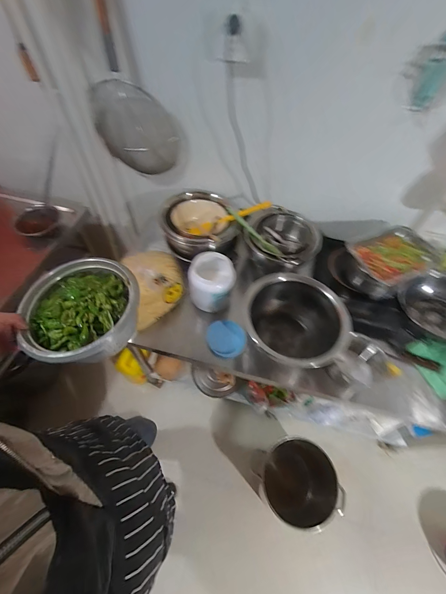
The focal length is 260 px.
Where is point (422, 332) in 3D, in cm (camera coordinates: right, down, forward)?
(64.9, 11.7, 84.3)

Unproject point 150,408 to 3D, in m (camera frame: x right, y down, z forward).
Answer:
(-0.399, 0.613, 1.418)

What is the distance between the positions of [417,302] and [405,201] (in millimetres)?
356

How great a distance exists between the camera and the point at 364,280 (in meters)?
0.855

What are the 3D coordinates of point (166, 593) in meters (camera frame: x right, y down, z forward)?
(-0.242, 1.280, 1.117)

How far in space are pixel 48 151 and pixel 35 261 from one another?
1.458ft

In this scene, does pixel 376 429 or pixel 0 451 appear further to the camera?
pixel 376 429

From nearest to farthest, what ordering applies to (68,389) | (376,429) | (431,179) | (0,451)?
(0,451) < (431,179) < (376,429) < (68,389)

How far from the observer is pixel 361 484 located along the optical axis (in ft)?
4.541

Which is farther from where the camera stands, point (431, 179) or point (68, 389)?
point (68, 389)

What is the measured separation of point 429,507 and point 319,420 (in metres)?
0.718

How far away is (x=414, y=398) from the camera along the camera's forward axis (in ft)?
2.715

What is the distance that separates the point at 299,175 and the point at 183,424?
1.323m

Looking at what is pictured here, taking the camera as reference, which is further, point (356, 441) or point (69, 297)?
point (356, 441)

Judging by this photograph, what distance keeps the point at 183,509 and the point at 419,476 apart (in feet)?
3.948

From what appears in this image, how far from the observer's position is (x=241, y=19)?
59.0cm

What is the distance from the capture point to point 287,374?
824 millimetres

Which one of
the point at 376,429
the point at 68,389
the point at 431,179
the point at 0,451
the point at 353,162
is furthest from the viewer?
the point at 68,389

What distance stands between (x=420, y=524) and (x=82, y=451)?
168.7 cm

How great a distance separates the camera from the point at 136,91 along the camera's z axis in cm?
72.2

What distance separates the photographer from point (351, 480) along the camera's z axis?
4.597 feet

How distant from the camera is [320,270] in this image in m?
1.039

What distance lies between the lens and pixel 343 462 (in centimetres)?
144.6
